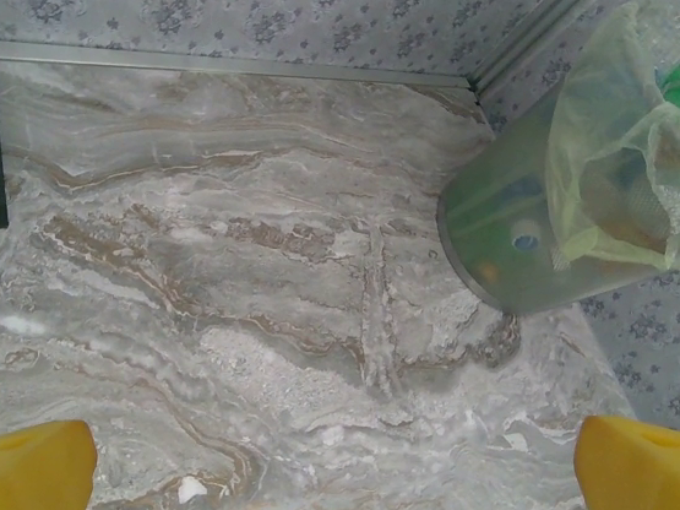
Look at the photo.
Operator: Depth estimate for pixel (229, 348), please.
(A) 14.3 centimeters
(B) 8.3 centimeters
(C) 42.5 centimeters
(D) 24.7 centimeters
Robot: C
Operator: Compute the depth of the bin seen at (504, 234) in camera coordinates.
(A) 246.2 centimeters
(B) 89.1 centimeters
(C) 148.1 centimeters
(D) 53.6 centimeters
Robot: D
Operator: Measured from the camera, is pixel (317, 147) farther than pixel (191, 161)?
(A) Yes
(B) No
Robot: A
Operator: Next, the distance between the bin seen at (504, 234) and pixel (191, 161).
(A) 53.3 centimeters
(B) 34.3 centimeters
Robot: B
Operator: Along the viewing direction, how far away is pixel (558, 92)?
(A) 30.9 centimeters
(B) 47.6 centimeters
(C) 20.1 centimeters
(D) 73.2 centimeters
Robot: B
